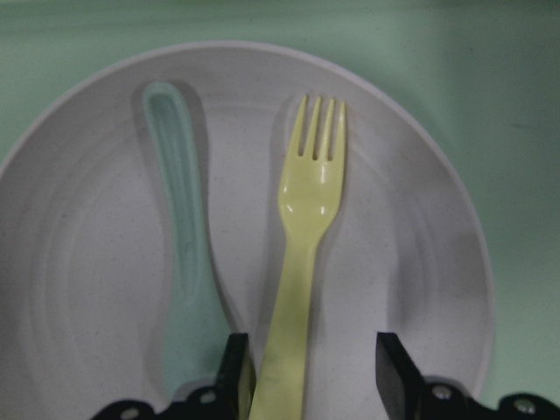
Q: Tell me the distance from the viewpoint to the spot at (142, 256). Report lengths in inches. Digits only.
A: 7.0
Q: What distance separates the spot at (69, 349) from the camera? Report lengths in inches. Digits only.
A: 6.9
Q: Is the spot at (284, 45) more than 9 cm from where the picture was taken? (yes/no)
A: Yes.
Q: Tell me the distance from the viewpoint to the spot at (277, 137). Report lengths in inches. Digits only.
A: 6.9
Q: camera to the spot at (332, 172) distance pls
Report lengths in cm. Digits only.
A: 17.0
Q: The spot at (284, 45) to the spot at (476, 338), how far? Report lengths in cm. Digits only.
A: 14.3
